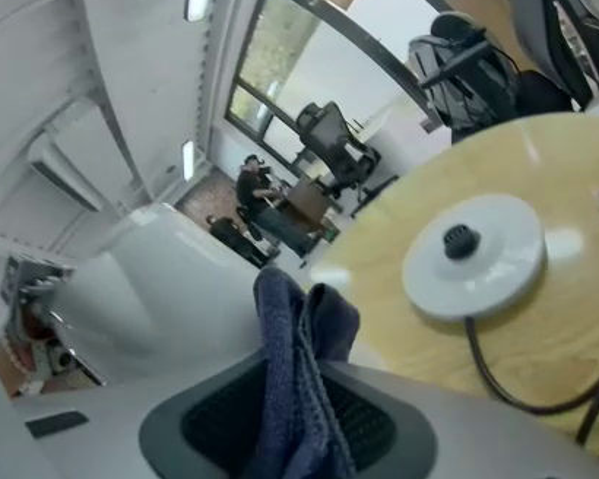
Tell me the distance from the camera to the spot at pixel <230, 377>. 0.07 meters.
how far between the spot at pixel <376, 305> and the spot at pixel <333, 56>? 2.92 meters.
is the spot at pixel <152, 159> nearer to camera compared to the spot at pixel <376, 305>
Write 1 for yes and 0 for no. 0
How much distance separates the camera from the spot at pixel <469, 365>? 0.12 meters.
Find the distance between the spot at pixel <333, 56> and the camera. 2.12 meters.
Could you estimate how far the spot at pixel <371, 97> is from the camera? 2.31 meters.
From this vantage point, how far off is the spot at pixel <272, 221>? 2.83 meters.
